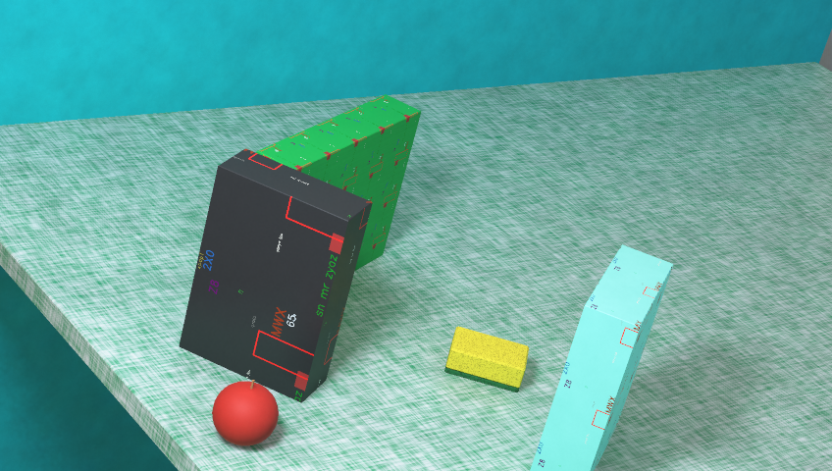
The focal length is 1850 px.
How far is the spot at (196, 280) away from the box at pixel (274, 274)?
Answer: I get 0.10 m.
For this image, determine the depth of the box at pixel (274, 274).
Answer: The depth is 1.98 m.
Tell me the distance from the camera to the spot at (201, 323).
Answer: Maybe 2.04 m.
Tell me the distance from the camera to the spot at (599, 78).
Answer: Roughly 3.11 m.
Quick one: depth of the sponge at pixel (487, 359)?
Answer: Maybe 2.14 m.
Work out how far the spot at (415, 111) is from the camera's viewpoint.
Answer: That's 2.27 m.
